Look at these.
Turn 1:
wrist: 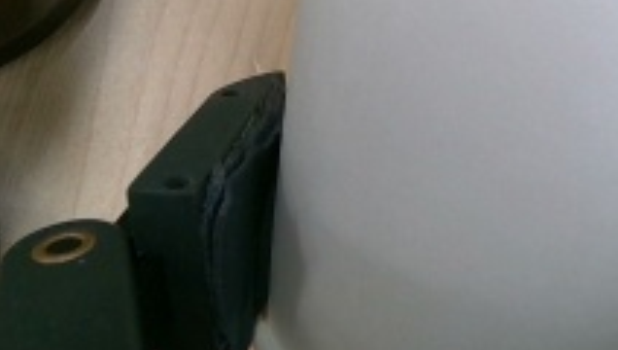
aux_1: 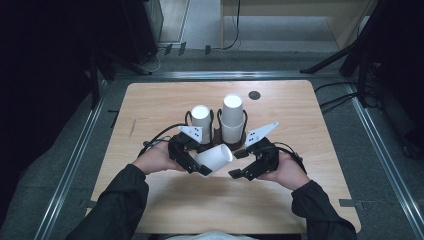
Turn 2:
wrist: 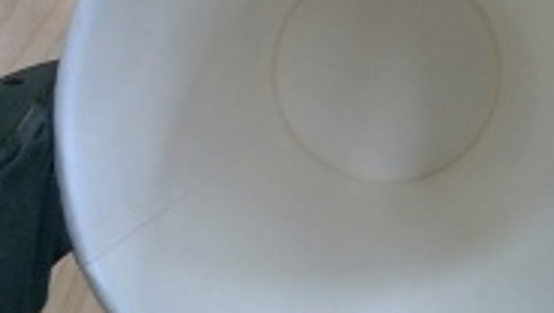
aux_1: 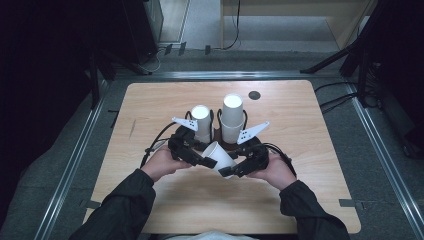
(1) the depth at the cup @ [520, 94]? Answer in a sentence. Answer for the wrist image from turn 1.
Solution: Along the camera's viewing axis, the cup @ [520, 94] is 5.7 cm out.
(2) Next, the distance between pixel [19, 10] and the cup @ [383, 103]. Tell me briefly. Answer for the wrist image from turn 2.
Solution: Going straight from pixel [19, 10] to the cup @ [383, 103] covers 14.0 cm.
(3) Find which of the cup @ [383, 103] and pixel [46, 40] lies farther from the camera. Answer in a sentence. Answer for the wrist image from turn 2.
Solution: Comparing how far the cup @ [383, 103] and pixel [46, 40] are from the camera, the farther is pixel [46, 40].
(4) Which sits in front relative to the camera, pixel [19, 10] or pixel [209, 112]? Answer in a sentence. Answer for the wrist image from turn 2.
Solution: Between pixel [209, 112] and pixel [19, 10], the nearer to the camera turns out to be pixel [209, 112].
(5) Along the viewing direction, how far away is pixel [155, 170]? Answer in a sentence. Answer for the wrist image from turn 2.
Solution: The estimated depth of pixel [155, 170] from the camera is 9.5 cm.
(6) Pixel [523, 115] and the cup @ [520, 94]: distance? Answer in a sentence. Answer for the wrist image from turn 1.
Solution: The vector from pixel [523, 115] to the cup @ [520, 94] has a length of 0.2 cm.
